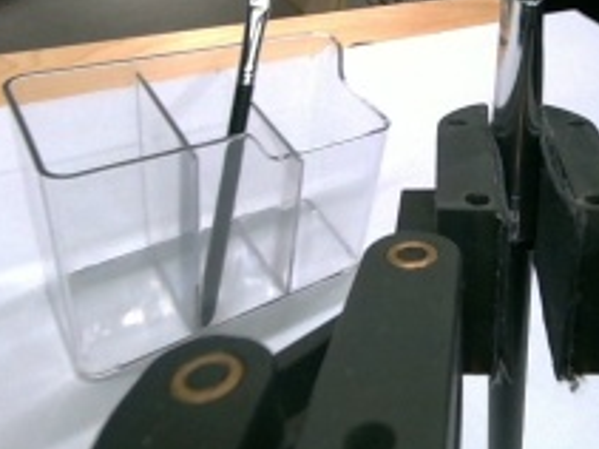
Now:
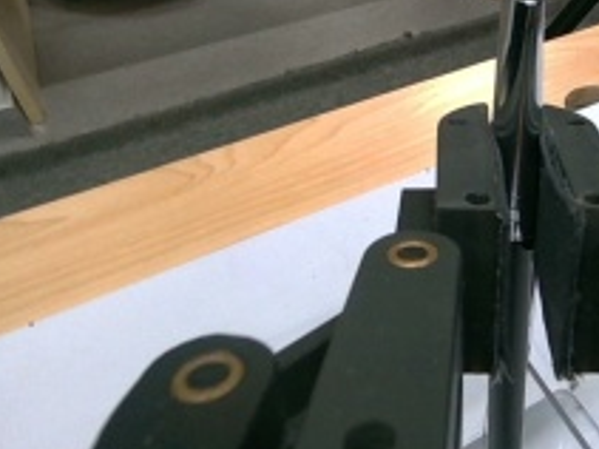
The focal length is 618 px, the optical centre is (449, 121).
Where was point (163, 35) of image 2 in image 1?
out of view
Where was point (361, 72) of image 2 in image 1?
hidden
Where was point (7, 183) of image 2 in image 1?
out of view
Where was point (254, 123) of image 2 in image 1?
hidden
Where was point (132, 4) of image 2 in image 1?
out of view
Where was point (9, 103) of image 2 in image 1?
out of view
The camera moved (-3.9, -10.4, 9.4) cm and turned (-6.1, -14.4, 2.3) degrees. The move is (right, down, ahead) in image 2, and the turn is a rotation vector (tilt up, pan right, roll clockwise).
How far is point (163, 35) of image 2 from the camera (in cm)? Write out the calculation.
Same point in image 1: out of view, so can't triangulate
Depth by eye: about 156.0 cm
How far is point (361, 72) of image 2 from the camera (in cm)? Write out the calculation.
Same point in image 1: hidden, so can't triangulate
Depth by eye: about 147.0 cm
